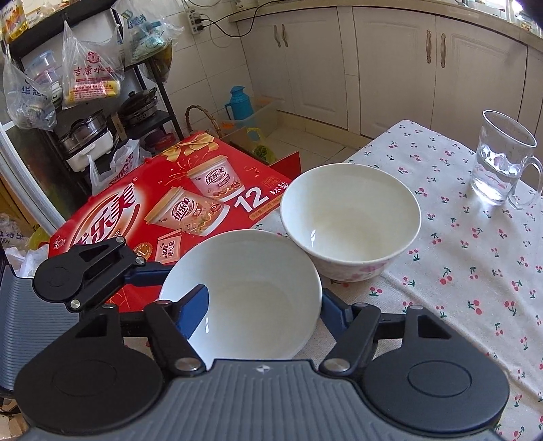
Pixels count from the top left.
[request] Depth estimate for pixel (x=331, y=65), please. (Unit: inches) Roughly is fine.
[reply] 40in
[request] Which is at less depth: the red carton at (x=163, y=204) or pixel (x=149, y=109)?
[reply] The red carton at (x=163, y=204)
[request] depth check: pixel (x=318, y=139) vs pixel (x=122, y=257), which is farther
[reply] Pixel (x=318, y=139)
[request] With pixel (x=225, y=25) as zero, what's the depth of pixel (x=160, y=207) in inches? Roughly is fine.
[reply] -32in
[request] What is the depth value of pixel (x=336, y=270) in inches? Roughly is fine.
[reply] 7in
